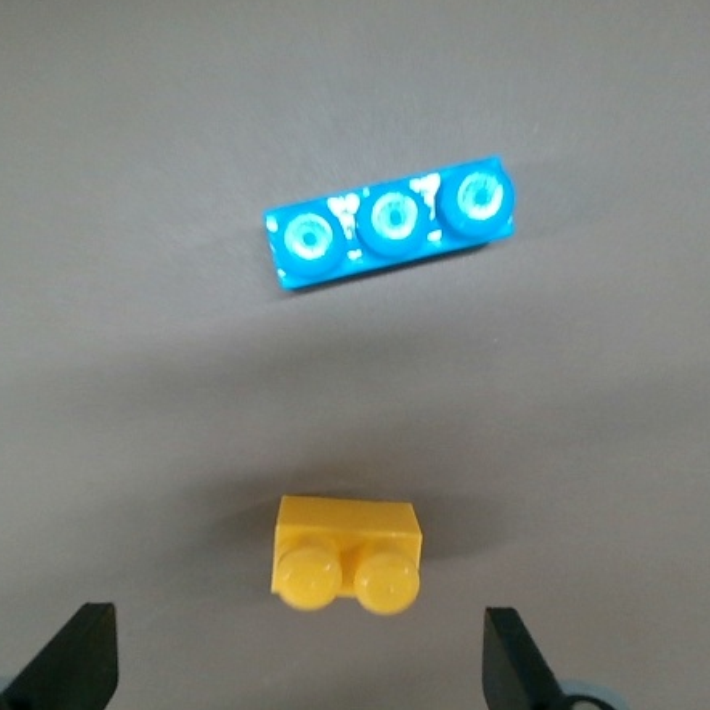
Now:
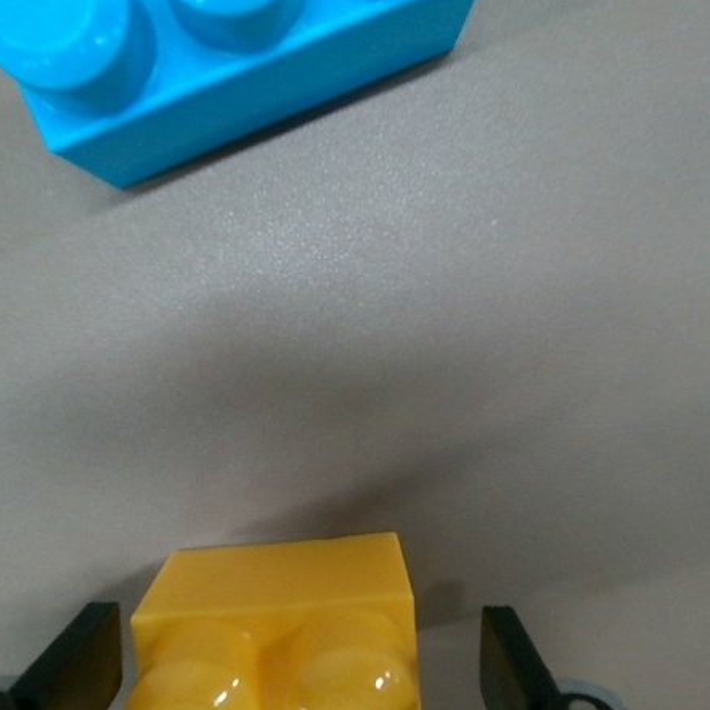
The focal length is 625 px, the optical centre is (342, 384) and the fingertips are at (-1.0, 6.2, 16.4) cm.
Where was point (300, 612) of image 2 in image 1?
[363, 535]
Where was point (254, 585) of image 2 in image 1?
[337, 518]
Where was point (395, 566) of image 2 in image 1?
[411, 519]
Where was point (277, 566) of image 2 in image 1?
[348, 510]
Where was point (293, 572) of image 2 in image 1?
[356, 515]
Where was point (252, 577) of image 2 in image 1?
[335, 514]
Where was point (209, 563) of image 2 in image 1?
[307, 503]
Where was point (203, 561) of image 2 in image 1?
[303, 502]
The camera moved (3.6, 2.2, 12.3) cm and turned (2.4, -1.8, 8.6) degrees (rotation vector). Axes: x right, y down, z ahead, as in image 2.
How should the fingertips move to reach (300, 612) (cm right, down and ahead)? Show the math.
Match in image 1: (363, 535)
Lens distortion: small
Corrected for the turn = (363, 535) rotated by (-2.4, 1.8, -8.6) degrees = (408, 557)
Shift in x = 408 - 300 = 108 px
Pixels from centre = 408 - 342 = 66 px
Depth = (focal length * move right - pixels from centre * move ahead) / shift = (625 * 3.6 - 66 * 12.3) / 108 = (2250 - 811.8) / 108 = 1438.2 / 108 = 13.3 cm
Right of the camera = (x - centre x) * depth / focal length = (300 - 342) * 13.3 / 625 = -0.9 cm
Down from the camera = (y - centre y) * depth / focal length = (612 - 384) * 13.3 / 625 = 4.9 cm
From the fingertips = (right, down, depth) - fingertips = (-0.9, 4.9, 13.3) - (-1.0, 6.2, 16.4) = (0.1, -1.3, -3.1) cm
Between the fingers? maybe
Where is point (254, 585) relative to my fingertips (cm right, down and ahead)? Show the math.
Match in image 1: (337, 518)
Lens distortion: small
Corrected for the turn = (337, 518) rotated by (-2.4, 1.8, -8.6) degrees = (379, 543)
Shift in x = 379 - 254 = 125 px
Pixels from centre = 379 - 342 = 37 px
Depth = (focal length * move right - pixels from centre * move ahead) / shift = (625 * 3.6 - 37 * 12.3) / 125 = (2250 - 455.1) / 125 = 1794.9 / 125 = 14.4 cm
Right of the camera = (x - centre x) * depth / focal length = (254 - 342) * 14.4 / 625 = -2.0 cm
Down from the camera = (y - centre y) * depth / focal length = (585 - 384) * 14.4 / 625 = 4.6 cm
From the fingertips = (right, down, depth) - fingertips = (-2.0, 4.6, 14.4) - (-1.0, 6.2, 16.4) = (-1.0, -1.6, -2.0) cm
Between the fingers? maybe
